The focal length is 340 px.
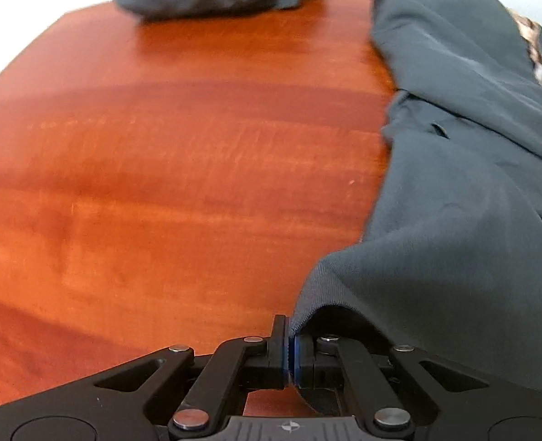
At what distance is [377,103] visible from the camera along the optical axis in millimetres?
303

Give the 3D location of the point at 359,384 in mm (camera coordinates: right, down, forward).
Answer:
(21, 40, 74)

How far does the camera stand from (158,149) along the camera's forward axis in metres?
0.279

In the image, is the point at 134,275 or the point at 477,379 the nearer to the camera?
the point at 477,379

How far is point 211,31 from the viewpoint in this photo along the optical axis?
1.317 ft

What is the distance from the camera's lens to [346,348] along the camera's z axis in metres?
0.097

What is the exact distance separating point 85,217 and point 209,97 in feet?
0.537

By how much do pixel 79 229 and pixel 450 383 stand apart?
10.20 inches

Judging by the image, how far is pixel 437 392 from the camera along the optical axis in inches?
2.63

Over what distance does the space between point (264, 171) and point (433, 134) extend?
0.462 ft

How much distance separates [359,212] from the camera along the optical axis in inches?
9.24

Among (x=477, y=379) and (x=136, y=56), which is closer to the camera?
(x=477, y=379)

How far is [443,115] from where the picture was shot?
0.260 metres

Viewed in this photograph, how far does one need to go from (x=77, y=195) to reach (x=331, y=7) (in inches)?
17.05

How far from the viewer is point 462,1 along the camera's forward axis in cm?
32.9

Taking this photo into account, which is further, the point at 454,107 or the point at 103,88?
the point at 103,88

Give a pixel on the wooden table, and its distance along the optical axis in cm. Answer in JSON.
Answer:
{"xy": [149, 157], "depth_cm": 27.4}

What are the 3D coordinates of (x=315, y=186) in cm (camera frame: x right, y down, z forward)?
(3.2, -2.5, 24.9)
